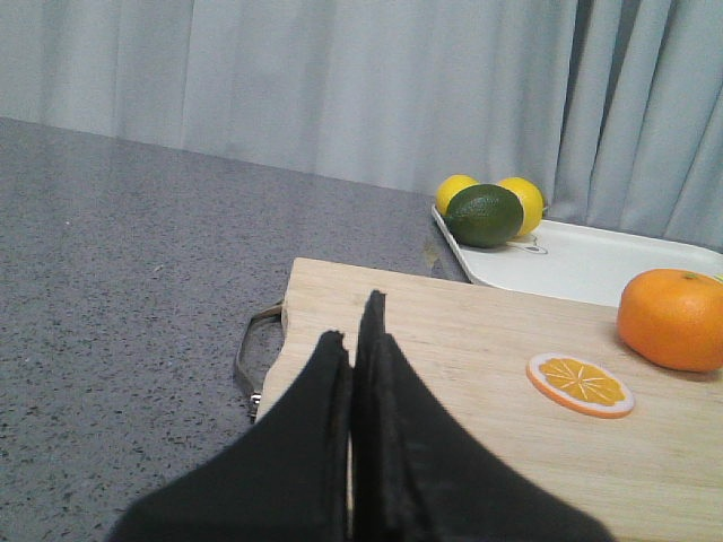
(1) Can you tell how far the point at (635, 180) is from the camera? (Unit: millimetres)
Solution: around 786mm
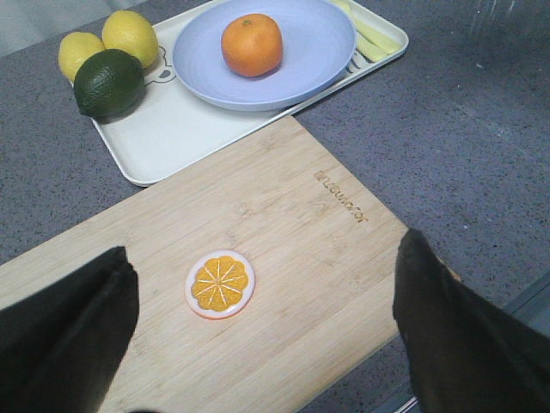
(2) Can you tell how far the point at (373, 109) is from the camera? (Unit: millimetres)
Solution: around 468mm
